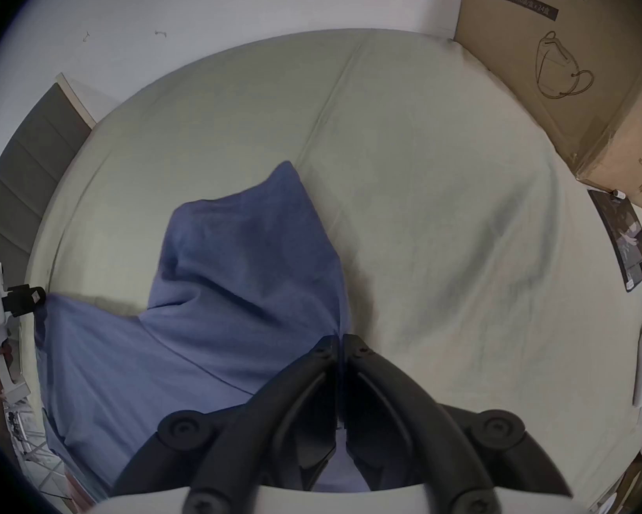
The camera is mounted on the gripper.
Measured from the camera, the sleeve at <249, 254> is 6.4 in away.
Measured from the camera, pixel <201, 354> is 5.8 in away.
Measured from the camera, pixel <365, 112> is 8.5 in away.
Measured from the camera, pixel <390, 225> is 6.4 in away.
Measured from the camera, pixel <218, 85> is 12.1 in away.
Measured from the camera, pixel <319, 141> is 8.0 in away.
